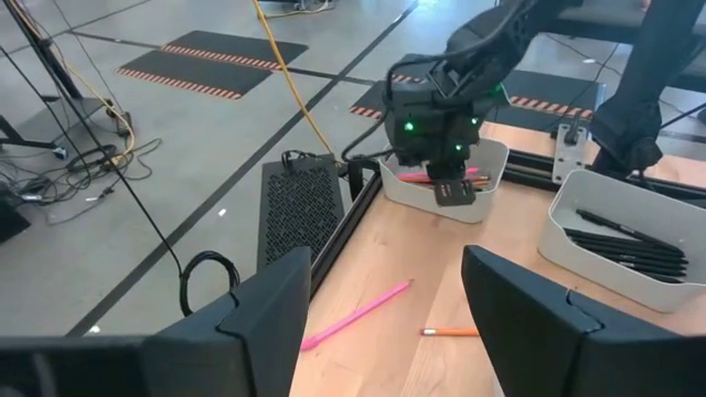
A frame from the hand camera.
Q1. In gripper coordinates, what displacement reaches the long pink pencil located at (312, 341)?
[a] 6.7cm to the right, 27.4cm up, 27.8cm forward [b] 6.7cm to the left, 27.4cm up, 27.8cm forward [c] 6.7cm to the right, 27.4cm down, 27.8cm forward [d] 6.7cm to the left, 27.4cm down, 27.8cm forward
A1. d

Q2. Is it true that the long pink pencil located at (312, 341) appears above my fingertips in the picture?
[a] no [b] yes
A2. a

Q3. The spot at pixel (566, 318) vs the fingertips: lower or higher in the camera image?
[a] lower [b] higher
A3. a

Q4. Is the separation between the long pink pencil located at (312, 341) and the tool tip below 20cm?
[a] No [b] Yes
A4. a

